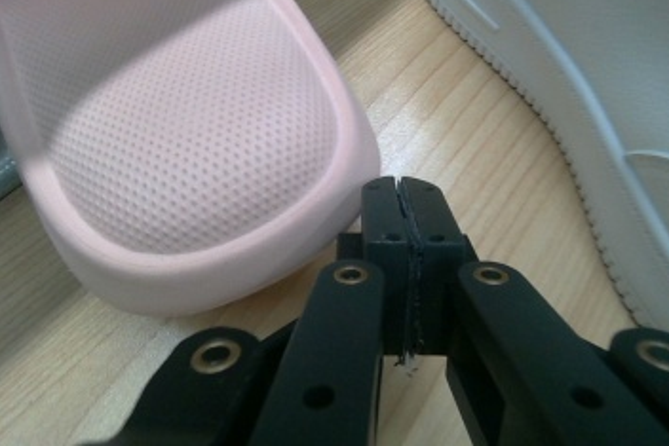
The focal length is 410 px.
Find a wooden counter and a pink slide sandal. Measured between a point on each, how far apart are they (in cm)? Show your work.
Wooden counter: pixel (500, 150), depth ≈ 16.0 cm
Pink slide sandal: pixel (177, 162), depth ≈ 9.3 cm
Gap in the image plane ≈ 9.5 cm
Depth gap = 16.0 − 9.3 = 6.7 cm
Total distance = √(gap in the image plane² + depth gap²) = √(9.5² + 6.7²) = 11.6 cm
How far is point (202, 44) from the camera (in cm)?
11.1
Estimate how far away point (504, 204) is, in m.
0.151
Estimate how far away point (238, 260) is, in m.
0.093
